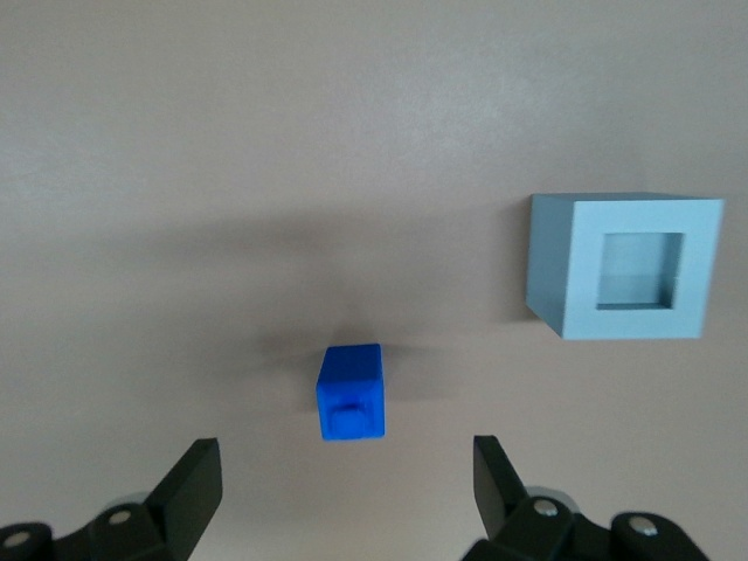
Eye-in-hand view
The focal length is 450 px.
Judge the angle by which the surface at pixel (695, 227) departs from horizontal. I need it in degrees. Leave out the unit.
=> 1
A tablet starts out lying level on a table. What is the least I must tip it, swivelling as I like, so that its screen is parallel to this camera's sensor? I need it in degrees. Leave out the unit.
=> 15
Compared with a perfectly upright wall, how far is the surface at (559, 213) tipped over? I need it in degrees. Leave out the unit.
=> 0
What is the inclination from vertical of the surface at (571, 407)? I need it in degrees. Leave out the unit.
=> 90
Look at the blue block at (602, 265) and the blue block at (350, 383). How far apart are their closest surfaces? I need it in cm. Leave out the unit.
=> 11.9
